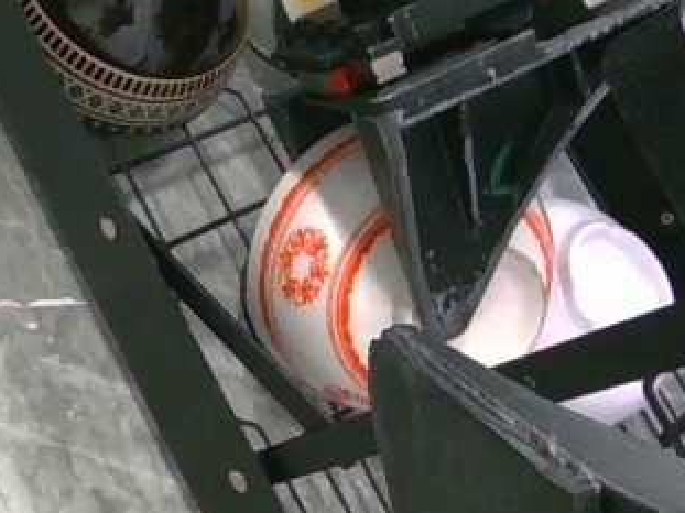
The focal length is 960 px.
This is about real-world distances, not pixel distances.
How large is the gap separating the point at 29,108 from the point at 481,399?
0.268 metres

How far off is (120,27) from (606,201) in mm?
284

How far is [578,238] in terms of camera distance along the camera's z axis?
423 mm

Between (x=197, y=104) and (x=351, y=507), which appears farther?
(x=351, y=507)

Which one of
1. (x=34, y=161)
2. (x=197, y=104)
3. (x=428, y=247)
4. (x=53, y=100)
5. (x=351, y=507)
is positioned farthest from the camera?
(x=351, y=507)

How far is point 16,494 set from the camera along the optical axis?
0.326 m

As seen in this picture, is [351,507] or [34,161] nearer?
[34,161]

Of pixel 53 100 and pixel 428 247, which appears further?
pixel 53 100

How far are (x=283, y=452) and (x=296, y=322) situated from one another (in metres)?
0.047

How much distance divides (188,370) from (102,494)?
6.7 centimetres

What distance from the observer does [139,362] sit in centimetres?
34.5

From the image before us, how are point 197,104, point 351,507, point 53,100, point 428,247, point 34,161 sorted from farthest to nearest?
point 351,507 → point 197,104 → point 34,161 → point 53,100 → point 428,247

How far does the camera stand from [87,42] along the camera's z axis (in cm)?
33.2

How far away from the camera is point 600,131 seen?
19.92 inches

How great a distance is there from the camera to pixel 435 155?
288 millimetres

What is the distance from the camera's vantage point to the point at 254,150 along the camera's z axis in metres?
0.440

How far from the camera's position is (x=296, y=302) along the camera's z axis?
0.330m

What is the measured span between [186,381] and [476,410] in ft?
0.735

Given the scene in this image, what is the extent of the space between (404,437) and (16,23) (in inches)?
9.79

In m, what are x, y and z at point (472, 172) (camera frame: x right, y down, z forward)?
(0.036, -0.025, 0.294)

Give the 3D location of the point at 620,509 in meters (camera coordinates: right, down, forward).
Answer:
(0.021, 0.020, 0.083)

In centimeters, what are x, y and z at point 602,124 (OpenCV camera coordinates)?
(12.3, -6.5, 50.3)

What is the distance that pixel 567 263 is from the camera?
415 mm
